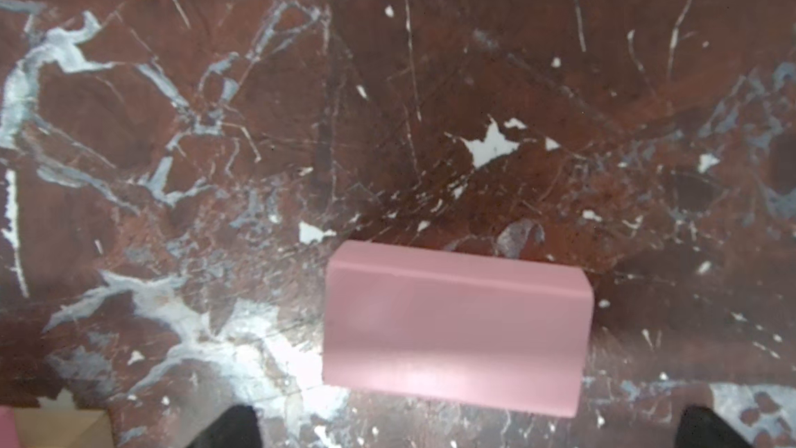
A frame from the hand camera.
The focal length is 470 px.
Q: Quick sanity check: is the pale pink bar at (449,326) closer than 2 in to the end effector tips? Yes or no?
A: yes
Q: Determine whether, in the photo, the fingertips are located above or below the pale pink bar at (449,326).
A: below
